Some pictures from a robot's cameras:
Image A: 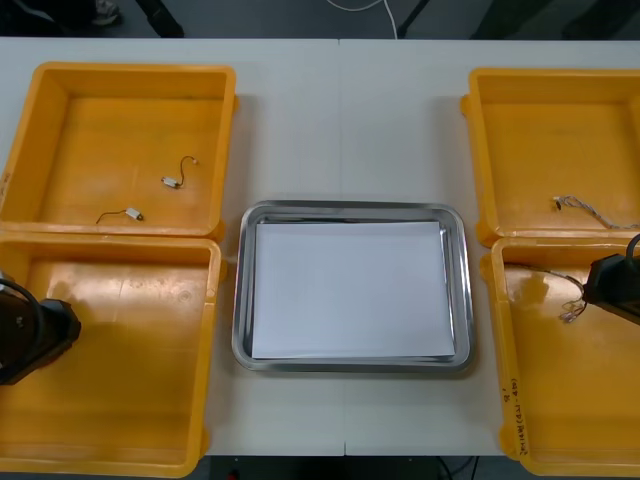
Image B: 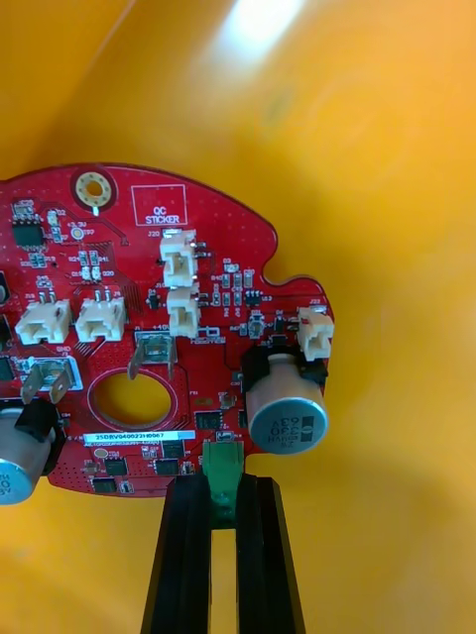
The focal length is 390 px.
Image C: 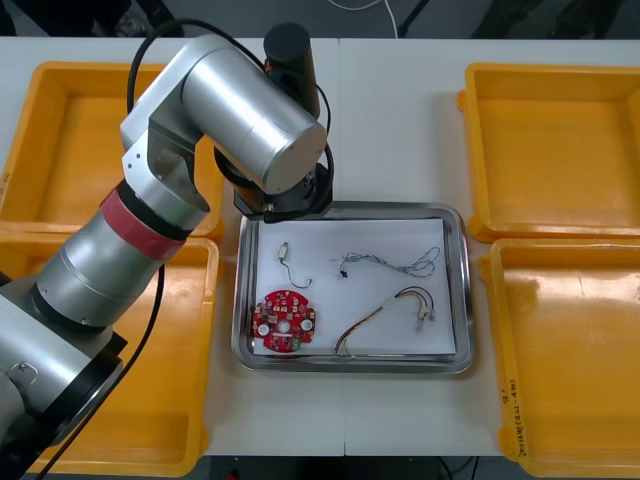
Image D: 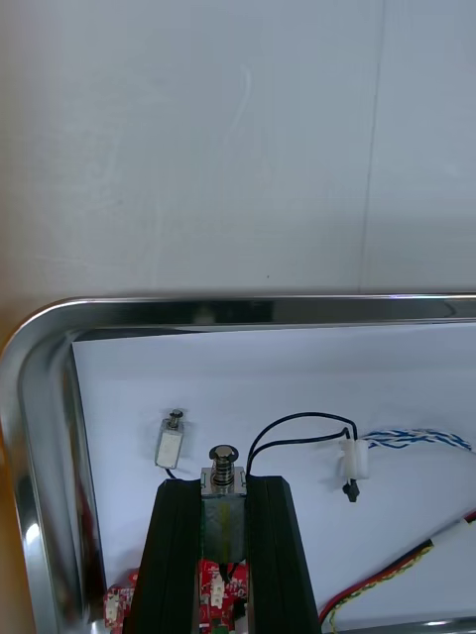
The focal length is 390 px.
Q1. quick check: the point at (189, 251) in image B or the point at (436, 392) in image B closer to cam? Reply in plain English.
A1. Comparing how far the point at (189, 251) in image B and the point at (436, 392) in image B are from the camera, the nearer is the point at (189, 251) in image B.

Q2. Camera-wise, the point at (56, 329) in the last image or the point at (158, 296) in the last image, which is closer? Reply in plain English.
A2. For the point at (56, 329) in the last image versus the point at (158, 296) in the last image, closer to the camera is the point at (56, 329) in the last image.

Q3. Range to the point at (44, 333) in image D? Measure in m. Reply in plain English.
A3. The depth at the point at (44, 333) in image D is 0.15 metres.

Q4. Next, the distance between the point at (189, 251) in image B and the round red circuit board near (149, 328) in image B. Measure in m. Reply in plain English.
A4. From the point at (189, 251) in image B to the round red circuit board near (149, 328) in image B it is 0.02 metres.

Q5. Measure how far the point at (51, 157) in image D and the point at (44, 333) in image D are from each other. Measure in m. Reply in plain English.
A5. The point at (44, 333) in image D lies at a distance from the point at (51, 157) in image D of about 0.07 metres.

